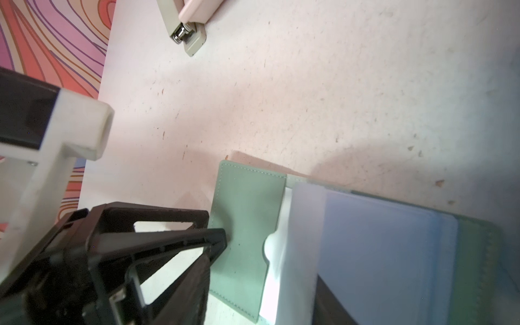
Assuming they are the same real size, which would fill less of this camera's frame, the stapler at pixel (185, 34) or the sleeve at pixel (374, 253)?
the stapler
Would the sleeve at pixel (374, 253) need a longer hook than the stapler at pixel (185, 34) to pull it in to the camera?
no
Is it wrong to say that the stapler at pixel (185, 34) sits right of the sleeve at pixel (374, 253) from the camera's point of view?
yes
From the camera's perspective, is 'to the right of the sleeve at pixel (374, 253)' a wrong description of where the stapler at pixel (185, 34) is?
yes
